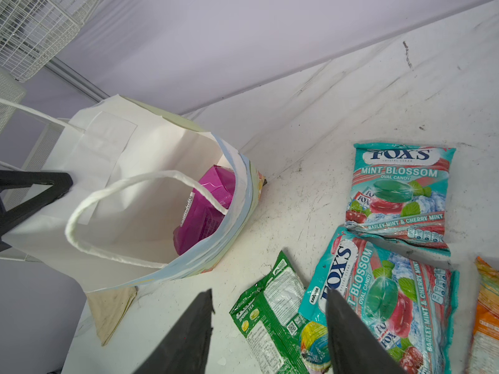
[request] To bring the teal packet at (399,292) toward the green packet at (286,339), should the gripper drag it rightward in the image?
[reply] No
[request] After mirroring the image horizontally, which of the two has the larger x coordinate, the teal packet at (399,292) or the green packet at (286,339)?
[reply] The green packet
